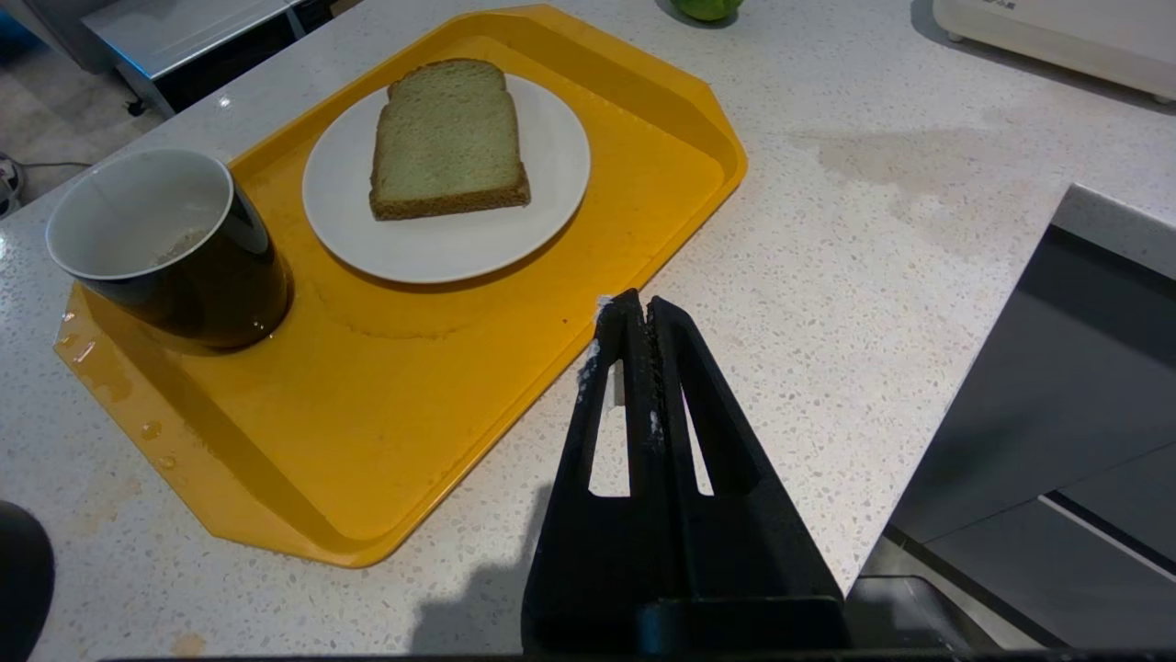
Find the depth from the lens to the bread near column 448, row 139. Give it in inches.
16.8in
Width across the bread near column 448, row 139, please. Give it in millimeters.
103mm
